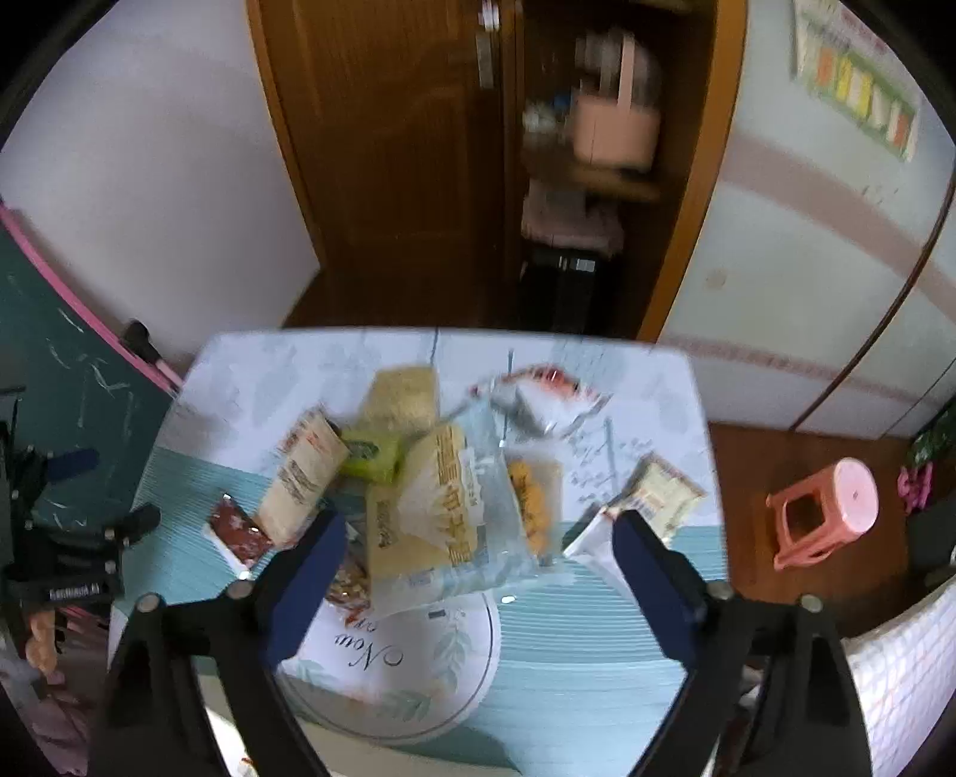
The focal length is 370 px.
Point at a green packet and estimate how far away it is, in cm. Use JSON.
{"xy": [373, 452], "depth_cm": 29.1}
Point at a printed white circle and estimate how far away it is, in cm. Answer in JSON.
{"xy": [400, 678], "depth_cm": 22.2}
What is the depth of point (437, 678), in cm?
22.2
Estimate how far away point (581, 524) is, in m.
0.29
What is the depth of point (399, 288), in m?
1.48
